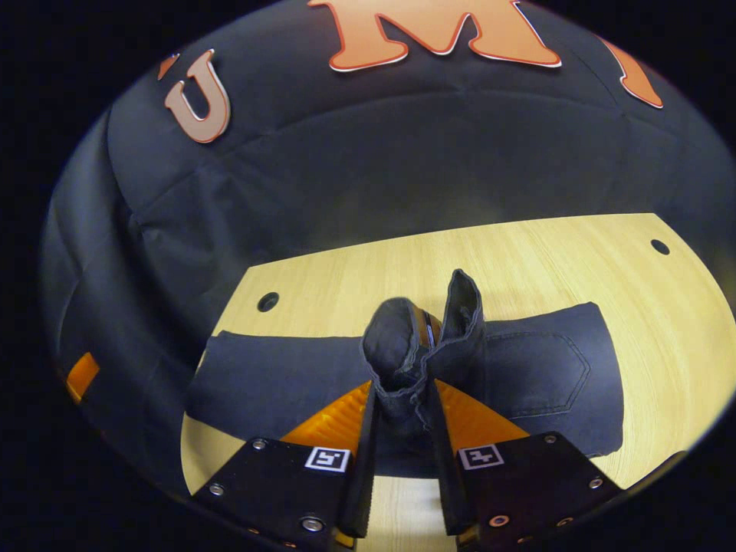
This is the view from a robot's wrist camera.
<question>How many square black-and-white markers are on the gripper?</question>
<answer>Two</answer>
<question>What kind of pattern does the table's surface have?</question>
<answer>Wood grain</answer>
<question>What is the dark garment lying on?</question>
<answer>A wooden table</answer>
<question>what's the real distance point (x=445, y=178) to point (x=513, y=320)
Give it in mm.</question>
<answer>293 millimeters</answer>
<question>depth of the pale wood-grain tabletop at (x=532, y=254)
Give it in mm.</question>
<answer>373 millimeters</answer>
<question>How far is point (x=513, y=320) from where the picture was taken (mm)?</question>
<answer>285 millimeters</answer>
